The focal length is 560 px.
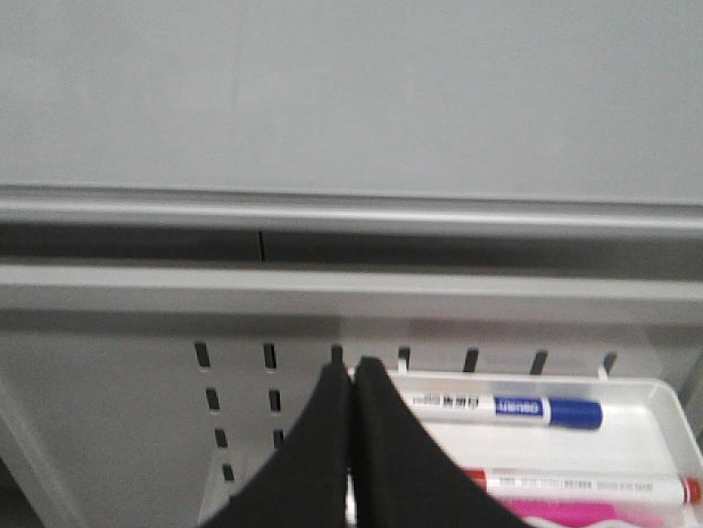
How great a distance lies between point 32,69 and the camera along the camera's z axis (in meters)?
0.22

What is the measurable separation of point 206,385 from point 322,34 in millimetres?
235

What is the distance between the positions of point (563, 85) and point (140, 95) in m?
0.17

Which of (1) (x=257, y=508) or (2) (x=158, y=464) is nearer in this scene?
(1) (x=257, y=508)

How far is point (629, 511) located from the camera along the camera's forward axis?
1.000 ft

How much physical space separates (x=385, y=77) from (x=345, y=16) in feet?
0.09

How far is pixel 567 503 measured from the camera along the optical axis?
30.3cm

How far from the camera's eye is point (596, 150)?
23.8 cm

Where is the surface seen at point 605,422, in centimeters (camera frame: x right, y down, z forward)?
(15.6, 9.7, 34.5)

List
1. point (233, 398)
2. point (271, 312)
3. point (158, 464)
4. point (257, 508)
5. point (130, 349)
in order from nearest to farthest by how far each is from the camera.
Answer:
point (257, 508) → point (271, 312) → point (130, 349) → point (233, 398) → point (158, 464)

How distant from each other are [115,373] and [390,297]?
0.595 feet

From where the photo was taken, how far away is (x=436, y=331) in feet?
1.07

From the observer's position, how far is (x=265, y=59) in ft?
0.70

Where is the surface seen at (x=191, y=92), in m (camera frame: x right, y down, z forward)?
(-0.064, -0.069, 0.224)

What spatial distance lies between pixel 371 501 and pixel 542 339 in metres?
0.27

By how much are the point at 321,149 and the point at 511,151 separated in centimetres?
8.2

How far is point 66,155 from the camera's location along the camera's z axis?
24.4cm

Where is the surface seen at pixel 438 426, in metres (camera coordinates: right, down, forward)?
(0.051, 0.095, 0.330)

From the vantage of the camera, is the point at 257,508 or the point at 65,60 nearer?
the point at 257,508

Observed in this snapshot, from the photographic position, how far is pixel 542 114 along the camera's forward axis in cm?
22.7

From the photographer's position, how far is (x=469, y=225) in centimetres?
26.2

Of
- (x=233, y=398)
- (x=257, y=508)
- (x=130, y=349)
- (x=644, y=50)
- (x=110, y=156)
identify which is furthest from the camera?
(x=233, y=398)

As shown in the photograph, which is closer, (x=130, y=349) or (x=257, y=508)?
(x=257, y=508)
